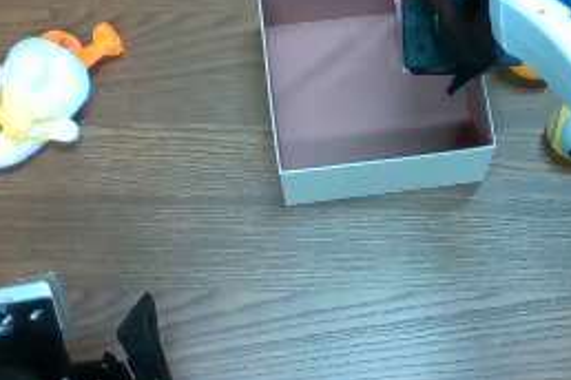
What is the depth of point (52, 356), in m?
0.726
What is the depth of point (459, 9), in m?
0.672
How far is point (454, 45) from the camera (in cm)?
79.2
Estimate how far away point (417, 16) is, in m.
0.835
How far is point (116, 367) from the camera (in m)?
0.712
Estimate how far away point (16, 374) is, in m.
0.619
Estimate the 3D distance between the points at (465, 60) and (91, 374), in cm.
37.9
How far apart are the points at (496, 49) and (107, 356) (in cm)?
39.1
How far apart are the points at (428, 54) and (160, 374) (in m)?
0.330
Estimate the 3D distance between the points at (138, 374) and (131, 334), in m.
0.034
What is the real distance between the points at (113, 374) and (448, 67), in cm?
35.6
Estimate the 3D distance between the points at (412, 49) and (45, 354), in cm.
36.9
